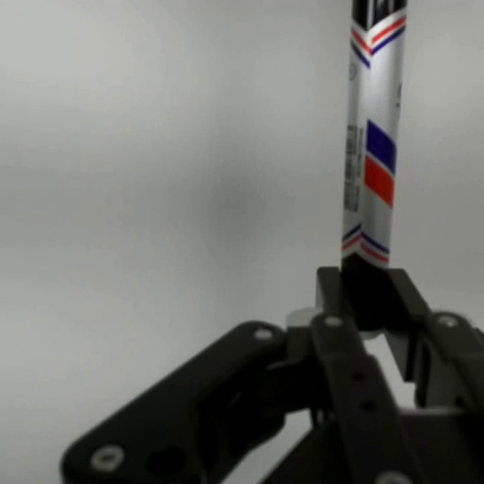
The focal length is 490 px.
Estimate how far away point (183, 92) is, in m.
0.227
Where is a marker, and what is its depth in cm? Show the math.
Location: (376, 35)
Edge pixels: (347, 131), (397, 134)
Size in the image = sqrt((397 - 347)**2 + (134 - 131)**2) = 50 px
True size ~ 1.4 cm
Depth = focal length * true size / size in the image = 490 * 1.4 / 50 = 13.7 cm
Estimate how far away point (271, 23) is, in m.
0.210
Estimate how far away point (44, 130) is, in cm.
24.4
